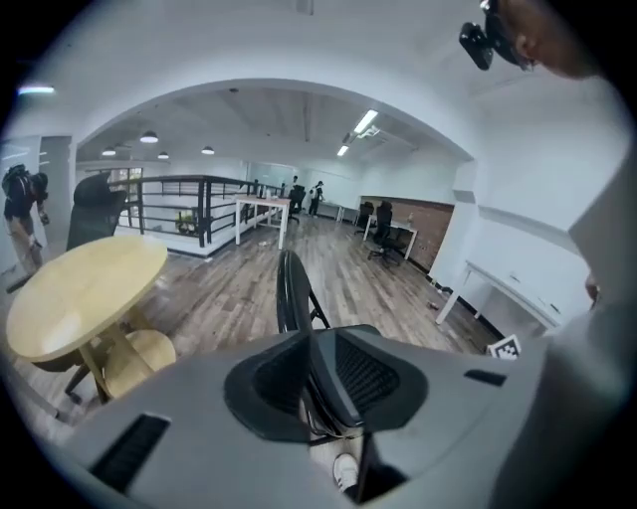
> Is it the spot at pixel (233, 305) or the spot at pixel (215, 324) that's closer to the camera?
The spot at pixel (215, 324)
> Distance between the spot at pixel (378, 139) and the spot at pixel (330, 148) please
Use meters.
2.35 m
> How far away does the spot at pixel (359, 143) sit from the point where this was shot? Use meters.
4.85 m
